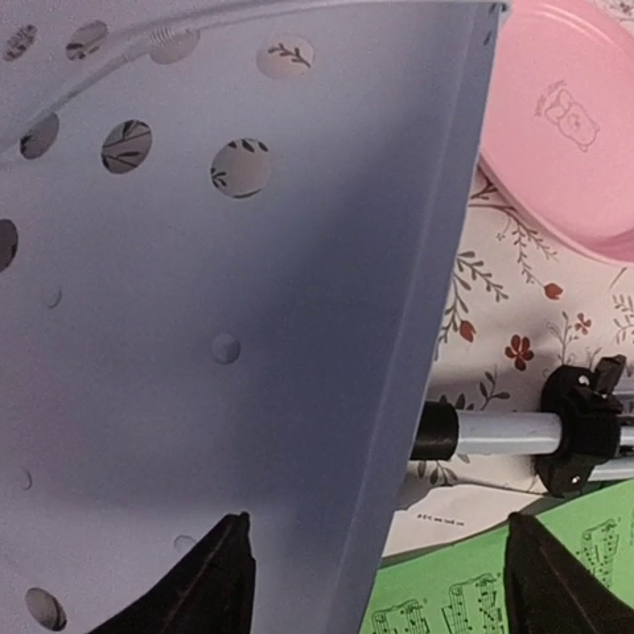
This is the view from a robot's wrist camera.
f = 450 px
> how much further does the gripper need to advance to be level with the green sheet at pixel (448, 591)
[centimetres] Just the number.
5.0
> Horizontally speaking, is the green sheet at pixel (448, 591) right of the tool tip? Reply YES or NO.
YES
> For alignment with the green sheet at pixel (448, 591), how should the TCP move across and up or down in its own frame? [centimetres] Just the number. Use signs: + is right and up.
[3.4, -11.7]
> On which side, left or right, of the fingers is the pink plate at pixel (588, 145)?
right
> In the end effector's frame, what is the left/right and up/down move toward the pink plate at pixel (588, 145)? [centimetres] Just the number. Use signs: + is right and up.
[12.8, 7.4]
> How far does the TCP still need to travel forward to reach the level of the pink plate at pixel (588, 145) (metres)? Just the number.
0.202
